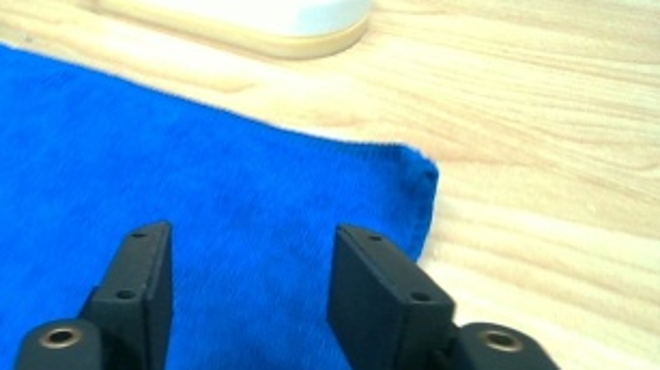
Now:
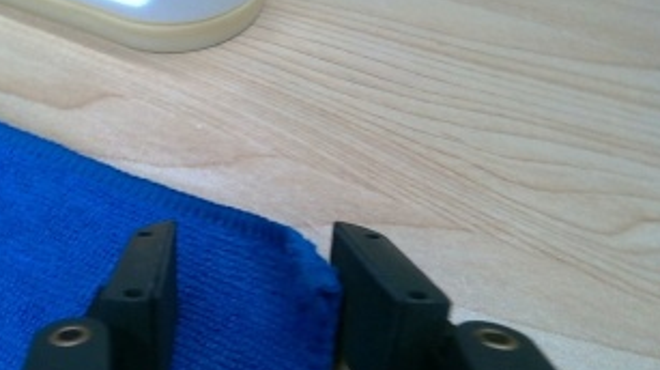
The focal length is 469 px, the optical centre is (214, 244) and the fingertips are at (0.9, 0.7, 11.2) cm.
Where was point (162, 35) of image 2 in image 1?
[292, 46]
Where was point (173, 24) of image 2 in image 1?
[299, 37]
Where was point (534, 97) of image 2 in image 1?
[581, 85]
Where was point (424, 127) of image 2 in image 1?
[493, 104]
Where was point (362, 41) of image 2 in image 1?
[443, 51]
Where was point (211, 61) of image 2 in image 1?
[330, 64]
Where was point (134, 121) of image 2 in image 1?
[277, 100]
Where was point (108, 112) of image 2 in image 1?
[258, 95]
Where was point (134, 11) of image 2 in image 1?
[270, 29]
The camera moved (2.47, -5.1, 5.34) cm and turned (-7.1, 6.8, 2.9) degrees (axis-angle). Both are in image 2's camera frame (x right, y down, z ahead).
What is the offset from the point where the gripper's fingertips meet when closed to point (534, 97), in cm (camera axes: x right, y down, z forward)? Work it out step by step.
In image 1: (581, 85)
Lens distortion: small
Corrected for the turn = (581, 85) rotated by (7.1, -6.8, -2.9) degrees = (505, 16)
Disparity in y = 16 − 97 = -81 px
Pixels from centre = 16 − 244 = -228 px
Depth = (focal length × move down − pixels from centre × move ahead) / disparity = (469 × (-5.1) − (-228) × 5.34) / (-81) = (-2391.9 − (-1217.52)) / (-81) = -1174.38 / (-81) = 14.5 cm
Right of the camera = (x − centre x) × depth / focal length = (534 − 214) × 14.5 / 469 = 9.9 cm
Down from the camera = (y − centre y) × depth / focal length = (97 − 244) × 14.5 / 469 = -4.5 cm
Offset = (right, down, depth) − fingertips = (9.9, -4.5, 14.5) − (0.9, 0.7, 11.2) = (9.0, -5.2, 3.3) cm
Between the fingers? no
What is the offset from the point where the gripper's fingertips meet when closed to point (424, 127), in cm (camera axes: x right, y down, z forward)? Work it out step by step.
In image 1: (493, 104)
Lens distortion: small
Corrected for the turn = (493, 104) rotated by (7.1, -6.8, -2.9) degrees = (424, 36)
Disparity in y = 36 − 127 = -91 px
Pixels from centre = 36 − 244 = -208 px
Depth = (focal length × move down − pixels from centre × move ahead) / disparity = (469 × (-5.1) − (-208) × 5.34) / (-91) = (-2391.9 − (-1110.72)) / (-91) = -1281.18 / (-91) = 14.1 cm
Right of the camera = (x − centre x) × depth / focal length = (424 − 214) × 14.1 / 469 = 6.3 cm
Down from the camera = (y − centre y) × depth / focal length = (127 − 244) × 14.1 / 469 = -3.5 cm
Offset = (right, down, depth) − fingertips = (6.3, -3.5, 14.1) − (0.9, 0.7, 11.2) = (5.4, -4.2, 2.9) cm
Between the fingers? no
